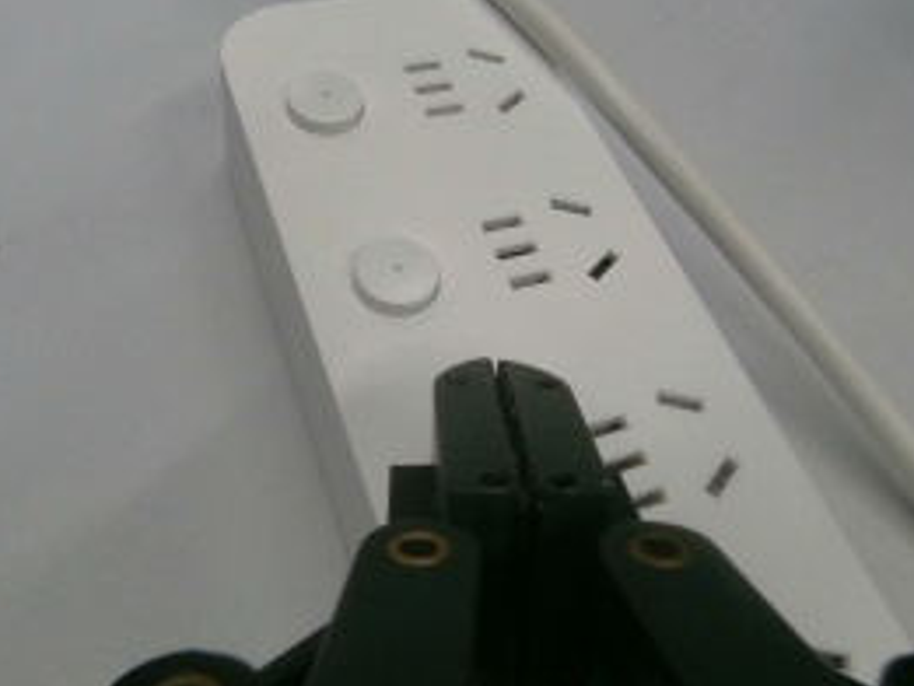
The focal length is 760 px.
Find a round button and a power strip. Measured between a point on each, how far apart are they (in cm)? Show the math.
Round button: pixel (397, 274), depth: about 12.5 cm
Power strip: pixel (457, 236), depth: about 13.3 cm
Gap across the image: about 1.3 cm
Depth gap = 13.3 - 12.5 = 0.8 cm
Total distance = sqrt(gap across the image^2 + depth gap^2) = sqrt(1.3^2 + 0.8^2) = 1.5 cm
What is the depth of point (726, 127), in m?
0.200
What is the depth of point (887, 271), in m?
0.183
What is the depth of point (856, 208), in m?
0.192
